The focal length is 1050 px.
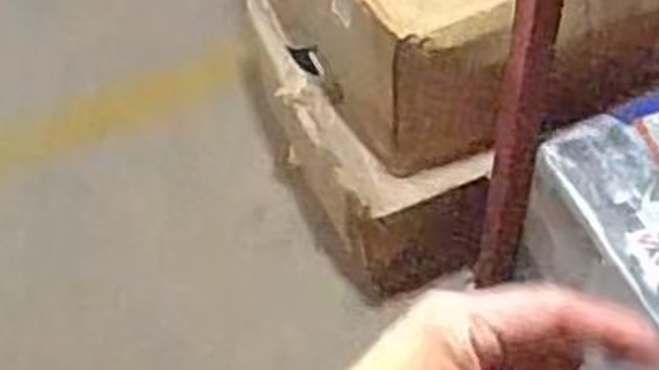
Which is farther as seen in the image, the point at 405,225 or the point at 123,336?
the point at 123,336

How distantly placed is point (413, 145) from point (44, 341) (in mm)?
866

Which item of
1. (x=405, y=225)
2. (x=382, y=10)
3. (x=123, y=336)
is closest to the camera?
(x=382, y=10)

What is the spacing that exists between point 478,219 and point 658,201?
0.882ft

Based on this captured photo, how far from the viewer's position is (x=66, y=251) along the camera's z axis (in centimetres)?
195.0

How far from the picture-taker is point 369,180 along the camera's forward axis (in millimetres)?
1446

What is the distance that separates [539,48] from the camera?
3.805 feet

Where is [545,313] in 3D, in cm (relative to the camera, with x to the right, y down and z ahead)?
(7.9, 4.7, 38.0)

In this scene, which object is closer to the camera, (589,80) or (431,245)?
(589,80)

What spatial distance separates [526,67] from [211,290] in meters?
0.92

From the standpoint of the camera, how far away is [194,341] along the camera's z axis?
192.2cm

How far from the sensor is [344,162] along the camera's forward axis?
1.51 meters

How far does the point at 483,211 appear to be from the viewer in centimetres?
148.2

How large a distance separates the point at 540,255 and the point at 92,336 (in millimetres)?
875

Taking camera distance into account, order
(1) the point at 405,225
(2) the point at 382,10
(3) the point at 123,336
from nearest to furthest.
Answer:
(2) the point at 382,10, (1) the point at 405,225, (3) the point at 123,336

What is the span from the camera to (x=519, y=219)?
1.44m

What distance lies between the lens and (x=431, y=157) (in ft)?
4.62

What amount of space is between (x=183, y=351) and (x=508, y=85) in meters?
0.92

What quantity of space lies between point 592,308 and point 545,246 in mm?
1065

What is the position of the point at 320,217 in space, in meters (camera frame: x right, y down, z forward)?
(-0.014, 0.053, 1.694)

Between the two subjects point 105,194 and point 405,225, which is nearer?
point 405,225

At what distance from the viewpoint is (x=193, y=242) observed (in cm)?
195.4

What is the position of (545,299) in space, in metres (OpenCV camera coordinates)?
(0.079, 0.042, 0.382)
